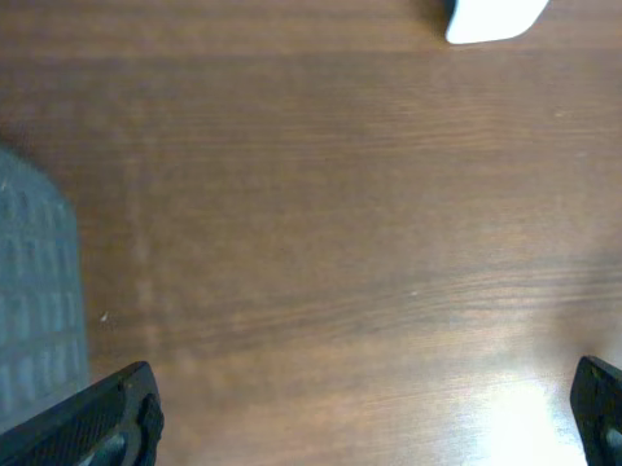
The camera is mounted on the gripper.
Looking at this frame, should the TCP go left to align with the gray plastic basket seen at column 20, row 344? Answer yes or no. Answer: Yes
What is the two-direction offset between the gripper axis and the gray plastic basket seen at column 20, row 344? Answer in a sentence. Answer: The gripper should go 8.2 inches left and 3.8 inches down.
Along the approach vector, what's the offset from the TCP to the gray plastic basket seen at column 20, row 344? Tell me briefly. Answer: 4.9 inches ahead.
